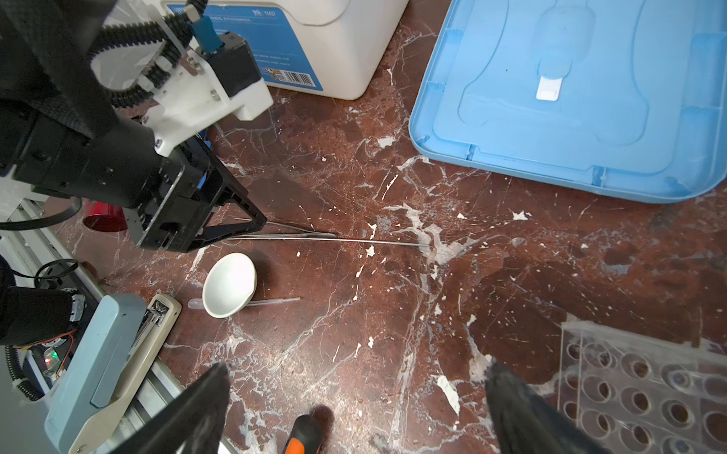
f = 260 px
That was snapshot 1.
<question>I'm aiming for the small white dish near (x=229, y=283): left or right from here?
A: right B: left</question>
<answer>B</answer>
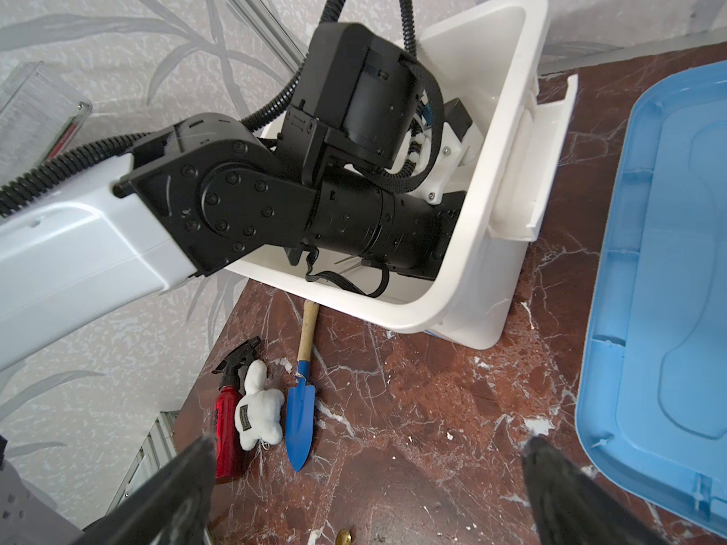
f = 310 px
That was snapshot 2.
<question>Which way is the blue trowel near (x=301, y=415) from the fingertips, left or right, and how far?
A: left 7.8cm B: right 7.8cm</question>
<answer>A</answer>
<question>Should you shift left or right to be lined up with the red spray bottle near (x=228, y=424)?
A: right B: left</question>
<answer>B</answer>
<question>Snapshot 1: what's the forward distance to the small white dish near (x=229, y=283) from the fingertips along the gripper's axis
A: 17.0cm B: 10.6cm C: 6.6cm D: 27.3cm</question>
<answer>A</answer>
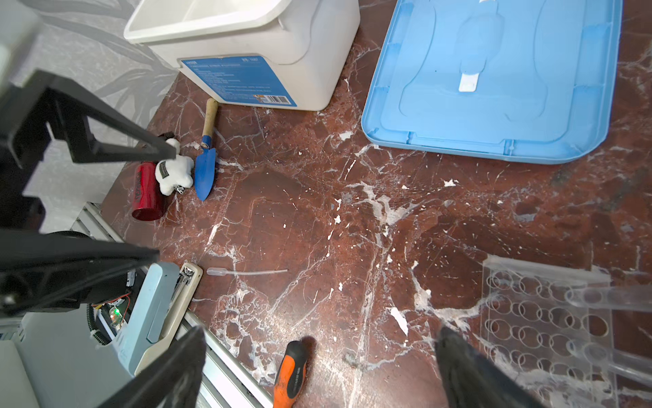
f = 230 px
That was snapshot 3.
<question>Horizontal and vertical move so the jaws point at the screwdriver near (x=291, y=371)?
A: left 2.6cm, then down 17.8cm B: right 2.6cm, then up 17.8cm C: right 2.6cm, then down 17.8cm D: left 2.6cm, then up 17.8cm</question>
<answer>A</answer>
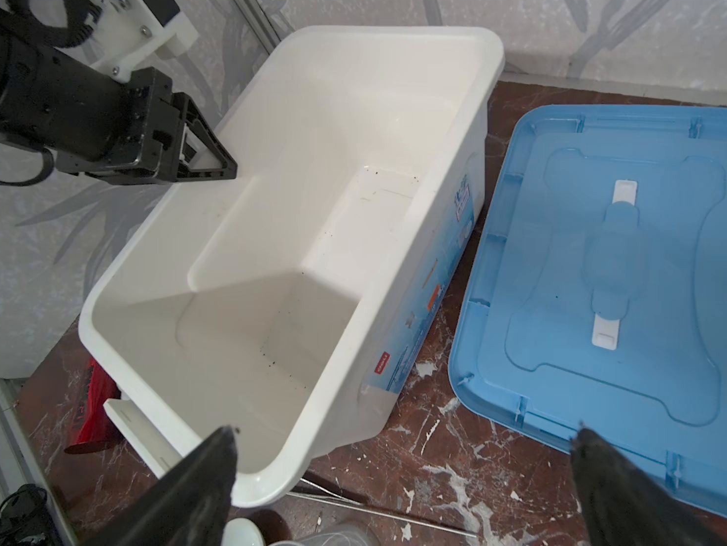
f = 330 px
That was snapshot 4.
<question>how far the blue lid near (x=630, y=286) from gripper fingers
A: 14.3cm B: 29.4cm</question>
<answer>B</answer>
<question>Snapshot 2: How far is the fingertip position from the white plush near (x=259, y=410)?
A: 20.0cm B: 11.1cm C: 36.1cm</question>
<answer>C</answer>
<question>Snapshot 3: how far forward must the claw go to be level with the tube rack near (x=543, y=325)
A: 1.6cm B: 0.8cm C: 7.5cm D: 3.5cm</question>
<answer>C</answer>
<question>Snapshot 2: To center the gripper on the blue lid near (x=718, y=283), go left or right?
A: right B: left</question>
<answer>A</answer>
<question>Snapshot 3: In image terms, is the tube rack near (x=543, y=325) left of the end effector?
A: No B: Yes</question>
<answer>A</answer>
